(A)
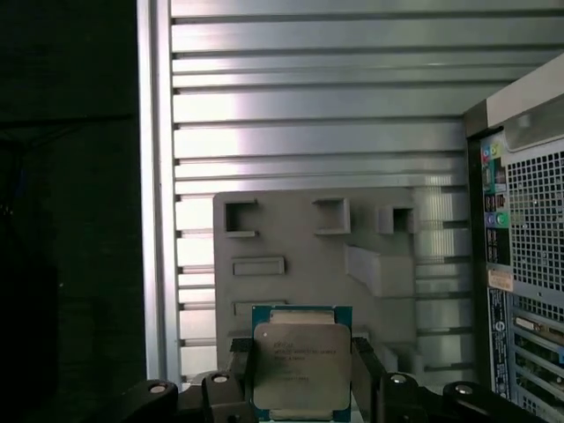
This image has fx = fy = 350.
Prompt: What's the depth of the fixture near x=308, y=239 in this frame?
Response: 381 millimetres

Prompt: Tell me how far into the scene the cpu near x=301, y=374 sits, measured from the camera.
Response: 151 millimetres

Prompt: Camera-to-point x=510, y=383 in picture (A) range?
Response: 370 millimetres

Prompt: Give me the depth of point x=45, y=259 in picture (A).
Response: 1207 millimetres

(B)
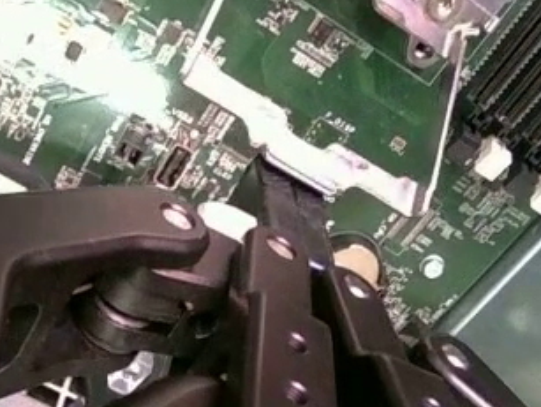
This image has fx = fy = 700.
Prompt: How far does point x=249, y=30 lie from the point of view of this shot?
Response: 192 millimetres

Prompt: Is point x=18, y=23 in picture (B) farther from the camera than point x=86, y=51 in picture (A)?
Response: No

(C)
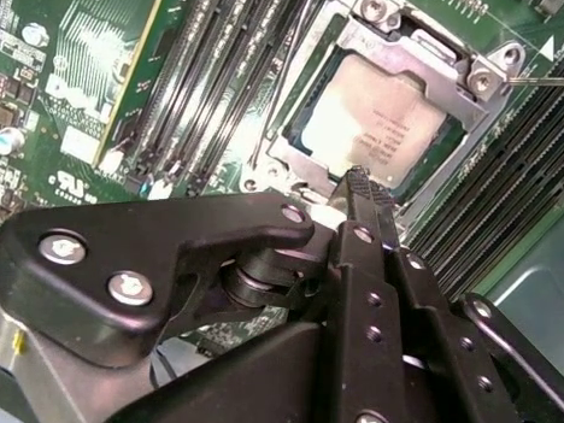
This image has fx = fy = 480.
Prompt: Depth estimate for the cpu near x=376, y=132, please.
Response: 176 millimetres

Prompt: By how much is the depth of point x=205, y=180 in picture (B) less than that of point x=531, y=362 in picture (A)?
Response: 125 millimetres

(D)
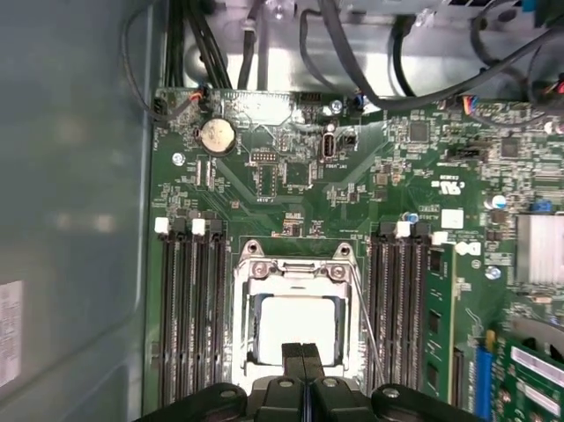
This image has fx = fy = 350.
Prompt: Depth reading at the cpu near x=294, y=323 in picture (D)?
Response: 202 millimetres

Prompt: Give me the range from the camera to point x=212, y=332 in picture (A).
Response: 383 millimetres

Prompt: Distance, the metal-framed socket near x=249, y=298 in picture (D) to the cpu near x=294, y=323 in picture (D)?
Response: 30 millimetres

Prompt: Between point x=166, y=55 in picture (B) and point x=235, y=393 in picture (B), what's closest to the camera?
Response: Point x=235, y=393 in picture (B)

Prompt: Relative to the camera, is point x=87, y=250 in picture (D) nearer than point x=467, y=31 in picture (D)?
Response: Yes

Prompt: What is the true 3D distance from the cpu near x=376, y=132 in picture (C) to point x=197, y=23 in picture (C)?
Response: 72 millimetres

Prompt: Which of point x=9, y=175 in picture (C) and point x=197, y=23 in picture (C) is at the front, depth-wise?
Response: Point x=197, y=23 in picture (C)

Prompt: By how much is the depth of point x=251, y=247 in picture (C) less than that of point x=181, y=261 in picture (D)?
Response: 102 millimetres

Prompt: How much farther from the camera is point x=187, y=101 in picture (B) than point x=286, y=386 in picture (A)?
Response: 49 millimetres

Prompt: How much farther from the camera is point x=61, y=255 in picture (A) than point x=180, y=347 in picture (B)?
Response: 1096 millimetres

